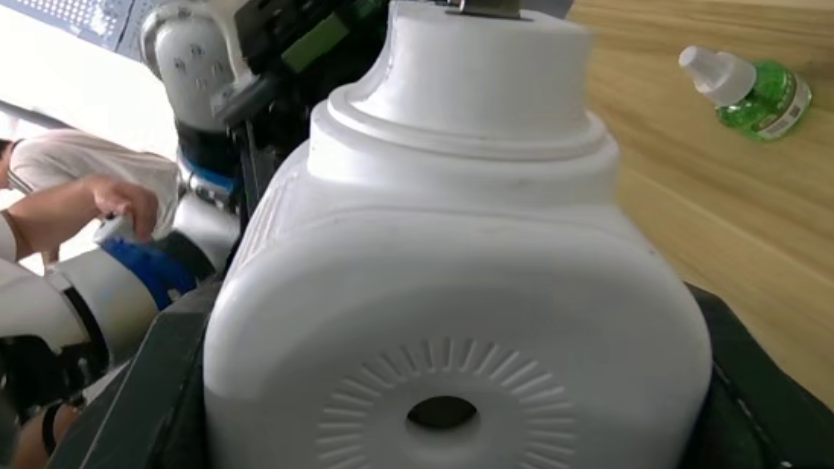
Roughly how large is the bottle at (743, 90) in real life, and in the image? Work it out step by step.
True size ≈ 7.7 cm
Edges: (681, 59), (799, 118)
Size in the image = √((799 - 681)² + (118 - 59)²) = 132 px
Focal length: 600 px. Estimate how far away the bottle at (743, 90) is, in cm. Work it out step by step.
Depth = focal length · true size / size in the image = 600 · 7.7 / 132 = 35.0 cm
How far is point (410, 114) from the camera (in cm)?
6.4
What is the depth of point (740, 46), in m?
0.406
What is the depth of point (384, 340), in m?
0.062
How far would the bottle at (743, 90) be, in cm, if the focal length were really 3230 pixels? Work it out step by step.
Depth = focal length · true size / size in the image = 3230 · 7.7 / 132 = 188.4 cm
